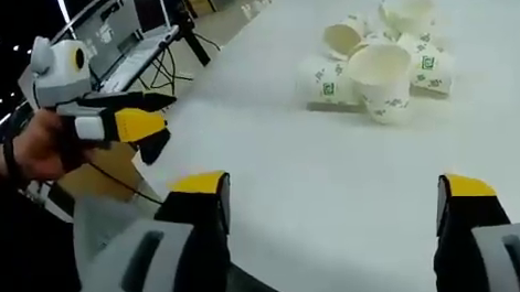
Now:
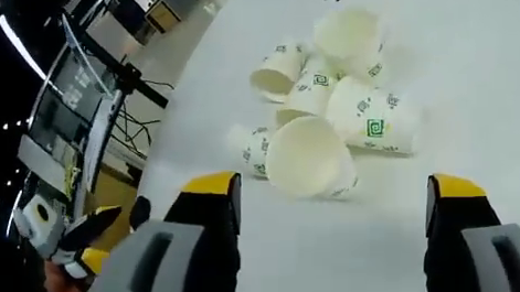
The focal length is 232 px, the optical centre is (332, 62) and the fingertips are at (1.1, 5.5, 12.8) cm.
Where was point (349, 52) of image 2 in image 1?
[411, 15]
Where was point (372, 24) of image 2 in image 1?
[428, 7]
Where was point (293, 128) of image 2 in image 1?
[374, 47]
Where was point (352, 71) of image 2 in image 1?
[410, 31]
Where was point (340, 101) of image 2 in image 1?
[404, 43]
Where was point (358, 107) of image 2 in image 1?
[417, 47]
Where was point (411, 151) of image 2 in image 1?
[449, 92]
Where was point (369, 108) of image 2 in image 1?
[425, 49]
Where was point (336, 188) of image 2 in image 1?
[397, 95]
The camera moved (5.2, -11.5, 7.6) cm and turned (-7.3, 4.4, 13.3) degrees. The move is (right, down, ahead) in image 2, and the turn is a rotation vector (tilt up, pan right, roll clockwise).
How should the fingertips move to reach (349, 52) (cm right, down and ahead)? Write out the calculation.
Match in image 1: (411, 15)
Lens distortion: small
With the camera's turn undone = (411, 15) rotated by (7.3, -4.4, -13.3) degrees = (378, -31)
Shift in y = -31 - 52 = -83 px
Pixels from centre = -31 - 62 = -93 px
Depth = (focal length * move down - pixels from centre * move ahead) / shift = (232 * (-11.5) - (-93) * 7.6) / (-83) = (-2668 - (-706.8)) / (-83) = -1961.2 / (-83) = 23.6 cm
Right of the camera = (x - centre x) * depth / focal length = (349 - 332) * 23.6 / 232 = 1.7 cm
Down from the camera = (y - centre y) * depth / focal length = (52 - 62) * 23.6 / 232 = -1.0 cm
Offset = (right, down, depth) - fingertips = (1.7, -1.0, 23.6) - (1.1, 5.5, 12.8) = (0.6, -6.5, 10.8) cm
Between the fingers? no
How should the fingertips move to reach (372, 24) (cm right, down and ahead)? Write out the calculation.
Match in image 1: (428, 7)
Lens distortion: too large to triangulate
Depth: about 23.9 cm
Right of the camera: about 4.3 cm
Down from the camera: about -4.0 cm
Offset = (right, down, depth) - fingertips = (4.3, -4.0, 23.9) - (1.1, 5.5, 12.8) = (3.2, -9.5, 11.1) cm
Between the fingers? no
